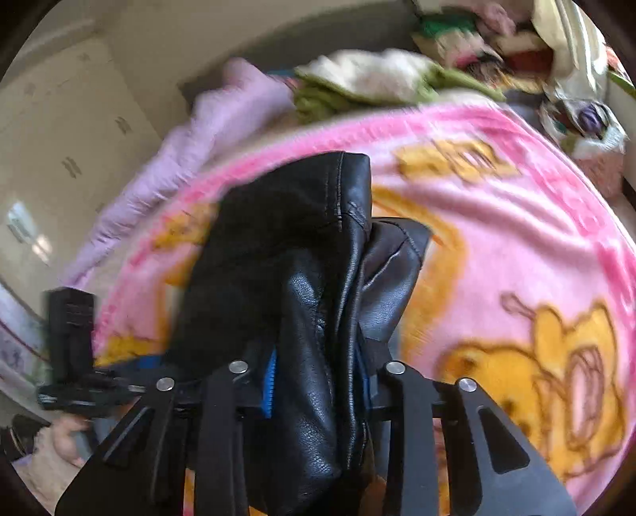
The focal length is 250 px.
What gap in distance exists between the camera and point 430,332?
7.47 inches

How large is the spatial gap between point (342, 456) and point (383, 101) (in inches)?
32.59

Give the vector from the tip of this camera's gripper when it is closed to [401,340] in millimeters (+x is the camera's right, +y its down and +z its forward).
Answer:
(73, 33, 68)

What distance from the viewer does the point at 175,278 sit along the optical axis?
1.300 ft

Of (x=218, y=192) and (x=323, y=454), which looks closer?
(x=323, y=454)

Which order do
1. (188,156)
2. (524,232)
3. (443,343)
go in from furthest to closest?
(188,156) → (524,232) → (443,343)

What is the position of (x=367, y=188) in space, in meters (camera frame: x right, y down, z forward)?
(0.035, -0.049, 0.157)

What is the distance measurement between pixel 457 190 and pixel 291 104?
3.867 ft

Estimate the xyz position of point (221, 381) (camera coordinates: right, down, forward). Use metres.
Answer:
(-0.031, 0.039, 0.069)

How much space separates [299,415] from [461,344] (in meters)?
0.156

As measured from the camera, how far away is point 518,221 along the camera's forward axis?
0.216 meters

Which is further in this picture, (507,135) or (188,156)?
(188,156)

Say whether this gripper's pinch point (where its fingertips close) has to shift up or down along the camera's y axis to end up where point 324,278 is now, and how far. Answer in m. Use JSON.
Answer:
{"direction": "up", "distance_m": 0.027}

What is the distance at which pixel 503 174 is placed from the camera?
27.4cm

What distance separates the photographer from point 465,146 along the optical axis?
0.361 metres

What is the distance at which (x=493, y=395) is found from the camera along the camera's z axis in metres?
0.129

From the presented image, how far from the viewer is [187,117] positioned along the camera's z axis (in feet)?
6.433

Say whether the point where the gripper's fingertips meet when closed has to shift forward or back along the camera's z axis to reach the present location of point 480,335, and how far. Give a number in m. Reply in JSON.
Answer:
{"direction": "forward", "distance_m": 0.037}

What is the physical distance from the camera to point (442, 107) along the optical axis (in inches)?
20.42

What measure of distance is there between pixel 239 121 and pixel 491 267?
3.288 feet

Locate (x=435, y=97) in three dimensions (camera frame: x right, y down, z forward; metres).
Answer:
(0.395, -0.542, 0.607)

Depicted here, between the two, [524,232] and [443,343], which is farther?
[524,232]

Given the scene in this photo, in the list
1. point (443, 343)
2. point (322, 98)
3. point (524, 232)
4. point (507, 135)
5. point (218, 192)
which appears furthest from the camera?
point (322, 98)

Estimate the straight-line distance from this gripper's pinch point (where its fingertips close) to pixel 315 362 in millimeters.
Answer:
36

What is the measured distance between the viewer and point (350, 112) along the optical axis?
2.279 feet

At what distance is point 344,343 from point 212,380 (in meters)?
0.054

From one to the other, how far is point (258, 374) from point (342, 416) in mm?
36
